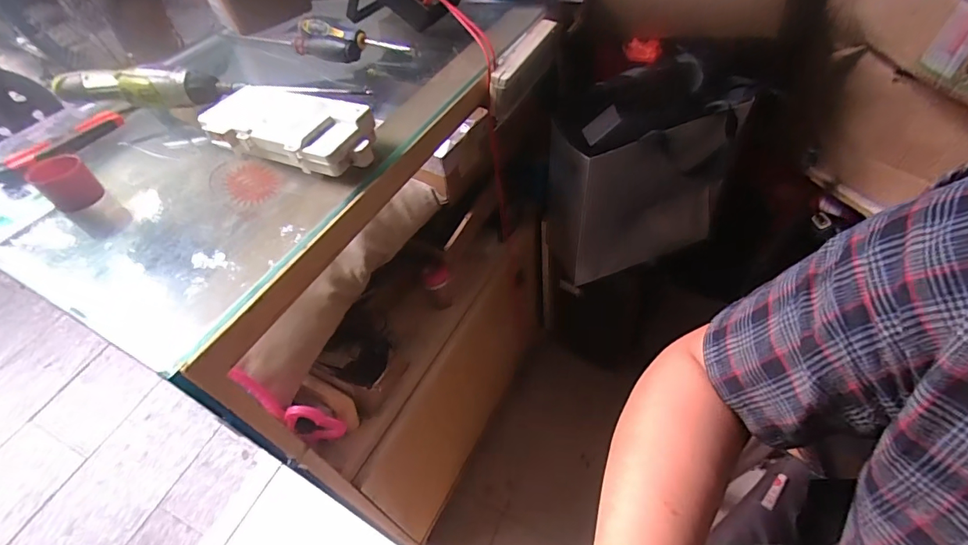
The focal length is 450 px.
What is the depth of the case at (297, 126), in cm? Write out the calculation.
Edges: (197, 116), (372, 152)
Physical size ≈ 18.2 cm
Size in the image = √((372 - 197)² + (152 - 116)²) = 179 px
Depth = focal length × physical size / size in the image = 450 × 18.2 / 179 = 45.8 cm
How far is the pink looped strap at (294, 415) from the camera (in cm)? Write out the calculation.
Edges: (227, 375), (345, 433)
Physical size ≈ 15.4 cm
Size in the image = √((345 - 227)² + (433 - 375)²) = 131 px
Depth = focal length × physical size / size in the image = 450 × 15.4 / 131 = 52.9 cm
